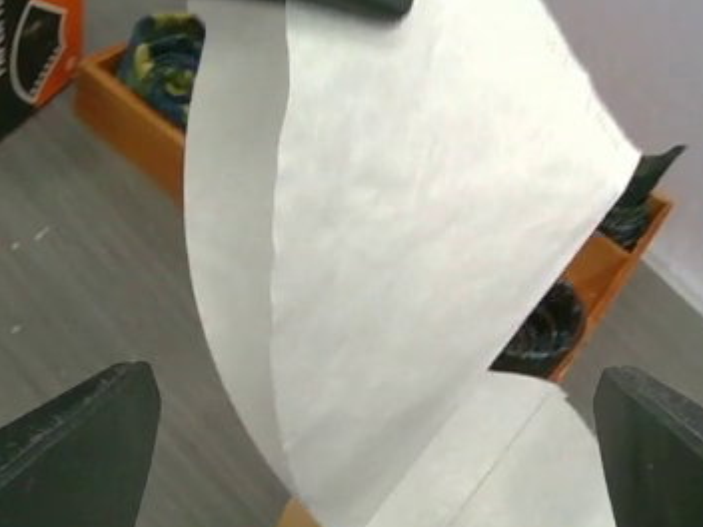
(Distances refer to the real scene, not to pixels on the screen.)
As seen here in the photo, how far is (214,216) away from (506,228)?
0.189 feet

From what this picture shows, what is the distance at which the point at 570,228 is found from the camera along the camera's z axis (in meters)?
0.183

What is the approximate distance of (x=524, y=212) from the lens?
172mm

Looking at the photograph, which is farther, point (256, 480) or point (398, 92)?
point (256, 480)

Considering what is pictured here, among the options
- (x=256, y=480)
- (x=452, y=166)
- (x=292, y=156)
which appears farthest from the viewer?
(x=256, y=480)

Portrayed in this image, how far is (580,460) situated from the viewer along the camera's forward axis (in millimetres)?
299

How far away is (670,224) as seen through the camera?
0.671 metres

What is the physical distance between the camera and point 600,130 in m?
0.179

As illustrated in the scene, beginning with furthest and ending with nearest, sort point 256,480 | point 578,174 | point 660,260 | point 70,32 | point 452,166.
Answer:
point 660,260, point 70,32, point 256,480, point 578,174, point 452,166

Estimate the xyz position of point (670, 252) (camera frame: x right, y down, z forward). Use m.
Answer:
(0.252, -0.009, 0.673)

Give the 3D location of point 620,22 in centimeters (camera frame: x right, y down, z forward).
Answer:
(19.9, -17.8, 63.3)

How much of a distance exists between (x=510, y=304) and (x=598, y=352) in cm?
43.6

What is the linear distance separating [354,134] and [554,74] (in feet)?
0.164

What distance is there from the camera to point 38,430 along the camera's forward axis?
0.111 metres

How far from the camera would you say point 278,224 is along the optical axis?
0.140m

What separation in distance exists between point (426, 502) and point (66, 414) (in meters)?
0.175

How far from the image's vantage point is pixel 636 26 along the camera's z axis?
2.055 ft

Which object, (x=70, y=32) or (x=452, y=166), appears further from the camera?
(x=70, y=32)

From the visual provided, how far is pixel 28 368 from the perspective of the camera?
45.5 cm

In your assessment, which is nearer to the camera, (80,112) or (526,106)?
(526,106)

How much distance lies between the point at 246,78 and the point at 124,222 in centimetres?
41.1

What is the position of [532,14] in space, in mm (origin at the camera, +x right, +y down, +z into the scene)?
(34, -47, 162)

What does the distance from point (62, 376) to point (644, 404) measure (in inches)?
15.30
